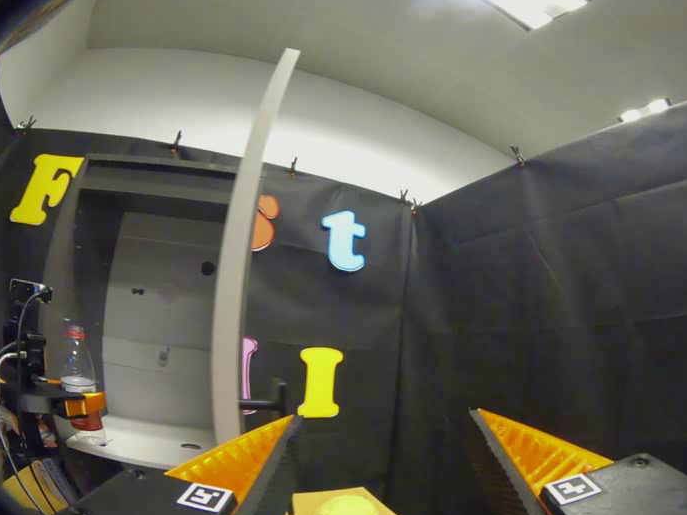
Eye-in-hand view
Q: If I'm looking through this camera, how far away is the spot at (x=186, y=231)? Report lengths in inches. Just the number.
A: 29.9
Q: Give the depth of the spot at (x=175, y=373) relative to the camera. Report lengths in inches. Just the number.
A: 25.2
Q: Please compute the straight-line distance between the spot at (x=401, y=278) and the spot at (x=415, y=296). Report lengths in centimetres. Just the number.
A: 10.4
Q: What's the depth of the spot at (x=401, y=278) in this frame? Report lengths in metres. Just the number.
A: 1.283
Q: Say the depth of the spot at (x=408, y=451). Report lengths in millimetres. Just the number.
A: 984
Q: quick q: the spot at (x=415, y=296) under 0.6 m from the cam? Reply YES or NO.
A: NO
